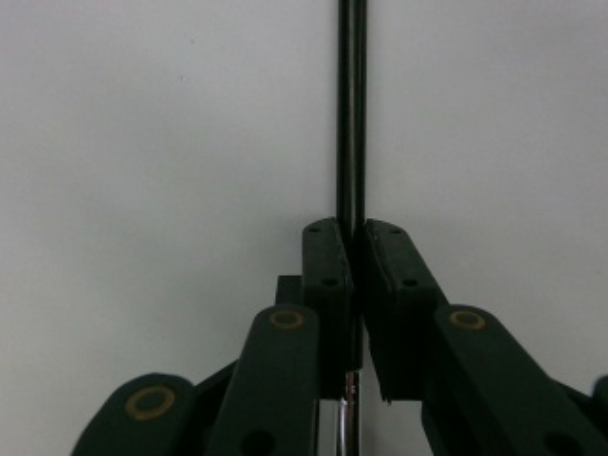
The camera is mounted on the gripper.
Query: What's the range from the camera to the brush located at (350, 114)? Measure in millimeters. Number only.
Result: 104
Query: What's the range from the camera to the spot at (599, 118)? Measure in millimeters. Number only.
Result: 106
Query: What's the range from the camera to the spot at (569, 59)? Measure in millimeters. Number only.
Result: 106
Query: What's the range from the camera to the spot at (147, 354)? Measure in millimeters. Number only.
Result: 113
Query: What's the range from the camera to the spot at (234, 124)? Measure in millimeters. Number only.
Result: 109
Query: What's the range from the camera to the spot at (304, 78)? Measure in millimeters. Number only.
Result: 108
